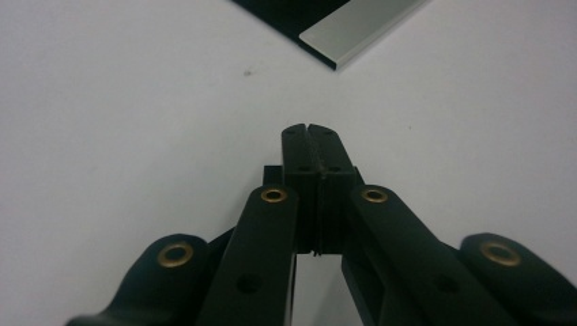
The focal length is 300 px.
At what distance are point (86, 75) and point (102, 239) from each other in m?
0.09

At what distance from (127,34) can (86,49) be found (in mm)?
24

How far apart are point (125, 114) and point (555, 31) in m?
0.26

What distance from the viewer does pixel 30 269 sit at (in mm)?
107

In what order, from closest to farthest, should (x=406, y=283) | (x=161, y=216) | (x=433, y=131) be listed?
(x=406, y=283)
(x=161, y=216)
(x=433, y=131)

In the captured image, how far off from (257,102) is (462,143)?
0.10 metres

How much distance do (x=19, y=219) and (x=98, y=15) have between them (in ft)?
0.43

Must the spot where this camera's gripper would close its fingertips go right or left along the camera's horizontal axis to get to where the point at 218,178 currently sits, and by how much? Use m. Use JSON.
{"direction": "left", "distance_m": 0.035}

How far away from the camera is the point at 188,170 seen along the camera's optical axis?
0.13m

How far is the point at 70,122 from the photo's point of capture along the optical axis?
14.0cm

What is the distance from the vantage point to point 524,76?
0.16 meters

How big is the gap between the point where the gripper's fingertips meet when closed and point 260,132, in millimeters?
38

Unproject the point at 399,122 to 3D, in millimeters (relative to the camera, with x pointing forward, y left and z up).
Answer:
(145, -54, 20)

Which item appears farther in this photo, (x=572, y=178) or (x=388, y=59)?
(x=388, y=59)

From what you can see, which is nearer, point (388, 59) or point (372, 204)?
point (372, 204)

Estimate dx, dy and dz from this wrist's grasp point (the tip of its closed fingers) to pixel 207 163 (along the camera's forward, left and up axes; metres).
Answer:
(0.023, 0.041, -0.005)

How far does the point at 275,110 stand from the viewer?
147 mm

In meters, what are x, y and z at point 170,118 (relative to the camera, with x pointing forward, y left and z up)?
(0.143, 0.057, 0.022)

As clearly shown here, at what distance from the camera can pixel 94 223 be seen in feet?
0.38

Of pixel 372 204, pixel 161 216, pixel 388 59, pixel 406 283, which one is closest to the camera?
pixel 406 283

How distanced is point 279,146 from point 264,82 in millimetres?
41

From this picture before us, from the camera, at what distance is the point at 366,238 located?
6.5cm

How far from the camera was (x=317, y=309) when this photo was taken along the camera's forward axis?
0.338 feet

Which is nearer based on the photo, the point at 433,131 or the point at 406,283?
the point at 406,283

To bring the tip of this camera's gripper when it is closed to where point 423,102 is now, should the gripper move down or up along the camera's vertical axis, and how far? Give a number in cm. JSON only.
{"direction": "up", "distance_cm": 2.7}

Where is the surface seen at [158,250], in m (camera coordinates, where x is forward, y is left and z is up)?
(0.061, 0.027, -0.018)

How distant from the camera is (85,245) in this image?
0.11 m
